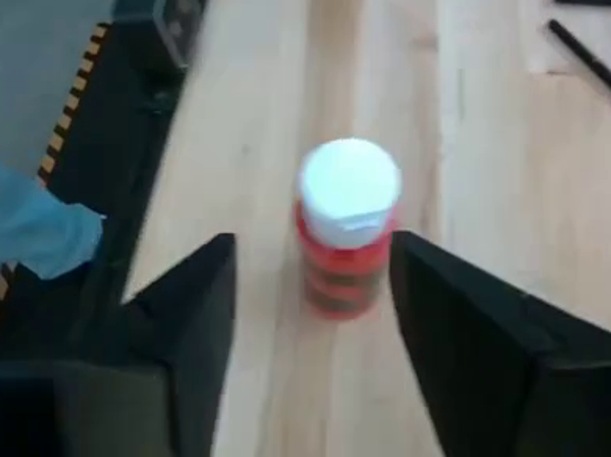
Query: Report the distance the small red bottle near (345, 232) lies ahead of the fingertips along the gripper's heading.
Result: 1.3 in
